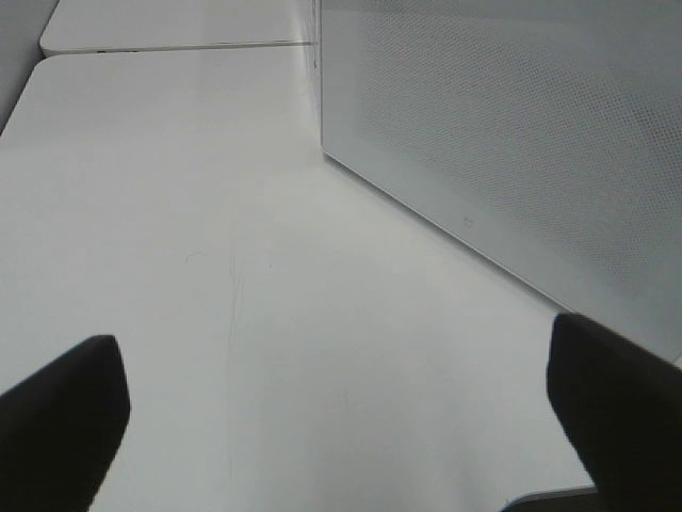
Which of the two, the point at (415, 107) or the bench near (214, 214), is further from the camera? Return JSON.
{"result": "bench near (214, 214)"}
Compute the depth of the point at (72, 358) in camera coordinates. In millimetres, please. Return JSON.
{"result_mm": 103}
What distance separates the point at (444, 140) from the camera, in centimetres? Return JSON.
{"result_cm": 41.4}
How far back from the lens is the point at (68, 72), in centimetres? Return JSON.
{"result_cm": 65.9}
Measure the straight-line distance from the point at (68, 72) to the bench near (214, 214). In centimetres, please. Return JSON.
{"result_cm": 32.5}
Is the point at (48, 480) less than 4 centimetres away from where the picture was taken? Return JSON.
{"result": false}
